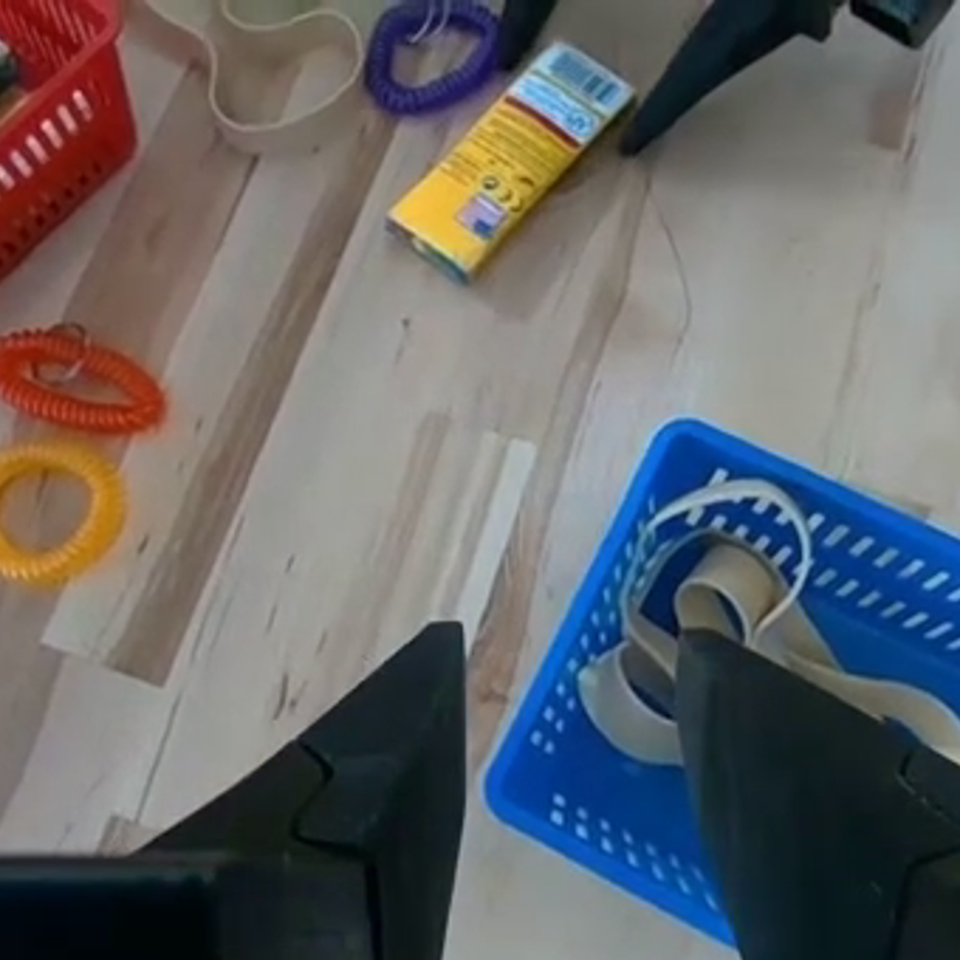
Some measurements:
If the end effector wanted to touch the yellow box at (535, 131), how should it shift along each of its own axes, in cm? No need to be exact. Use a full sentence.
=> In the end effector's own frame, reaching the yellow box at (535, 131) takes a move of 1 centimetre right, 7 centimetres up and 25 centimetres forward.
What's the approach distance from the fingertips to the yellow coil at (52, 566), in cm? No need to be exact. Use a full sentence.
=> Counting only the direction the gripper points, the yellow coil at (52, 566) is ahead of the jaw tips by 17 centimetres.
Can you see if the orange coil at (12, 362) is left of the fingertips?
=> Yes
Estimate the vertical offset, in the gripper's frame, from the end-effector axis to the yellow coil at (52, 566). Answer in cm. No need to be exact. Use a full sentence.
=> The TCP, moving up or down in the gripper's frame to center on the yellow coil at (52, 566), needs to go 6 centimetres down.
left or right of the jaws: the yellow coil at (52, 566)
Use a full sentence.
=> The side of the gripper that the yellow coil at (52, 566) is on is the left.
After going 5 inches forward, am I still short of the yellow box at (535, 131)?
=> Yes
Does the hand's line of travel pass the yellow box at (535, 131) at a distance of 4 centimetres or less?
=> No
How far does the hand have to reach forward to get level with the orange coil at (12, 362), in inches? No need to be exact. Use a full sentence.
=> In the gripper's forward direction, the gap from the tips to the orange coil at (12, 362) measures 8 inches.
